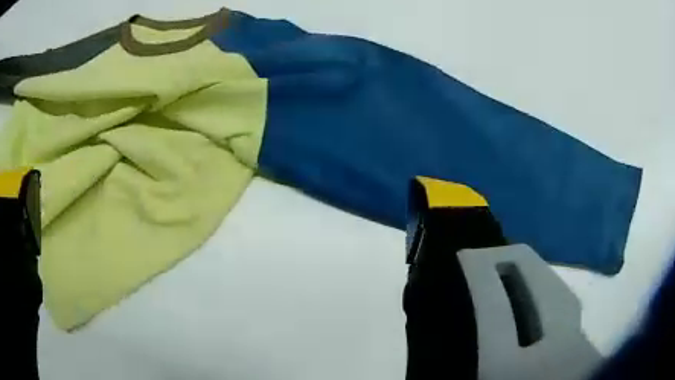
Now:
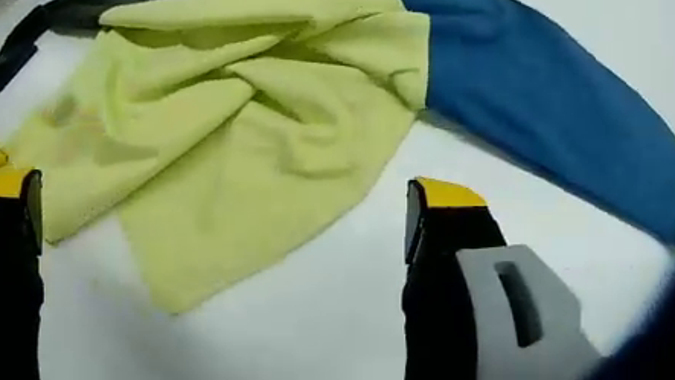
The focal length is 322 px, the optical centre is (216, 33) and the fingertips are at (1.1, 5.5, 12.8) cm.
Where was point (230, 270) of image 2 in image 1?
[105, 297]
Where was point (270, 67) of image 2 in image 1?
[132, 135]
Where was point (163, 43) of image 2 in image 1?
[61, 111]
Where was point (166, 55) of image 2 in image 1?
[62, 122]
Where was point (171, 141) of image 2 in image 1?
[57, 197]
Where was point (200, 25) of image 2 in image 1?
[86, 97]
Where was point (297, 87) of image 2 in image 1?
[149, 152]
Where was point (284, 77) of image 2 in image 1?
[139, 143]
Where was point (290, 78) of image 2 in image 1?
[143, 145]
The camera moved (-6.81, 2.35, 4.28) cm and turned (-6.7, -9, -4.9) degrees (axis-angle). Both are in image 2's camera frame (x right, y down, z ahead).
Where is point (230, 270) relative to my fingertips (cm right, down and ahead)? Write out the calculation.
In image 1: (105, 297)
Lens distortion: too large to triangulate
Depth ≈ 13.2 cm
Right of the camera ≈ 0.8 cm
Down from the camera ≈ 12.1 cm
From the fingertips = (right, down, depth) - fingertips = (0.8, 12.1, 13.2) - (1.1, 5.5, 12.8) = (-0.3, 6.6, 0.4) cm
If I closed now, would that point be between the fingertips? no
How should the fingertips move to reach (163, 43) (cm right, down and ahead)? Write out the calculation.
In image 1: (61, 111)
Lens distortion: too large to triangulate
Depth ≈ 28.1 cm
Right of the camera = (x - centre x) × depth / focal length = (163 - 216) × 28.1 / 322 = -4.6 cm
Down from the camera = (y - centre y) × depth / focal length = (43 - 33) × 28.1 / 322 = 0.9 cm
From the fingertips = (right, down, depth) - fingertips = (-4.6, 0.9, 28.1) - (1.1, 5.5, 12.8) = (-5.7, -4.6, 15.3) cm
If I closed now, would that point be between the fingertips? no
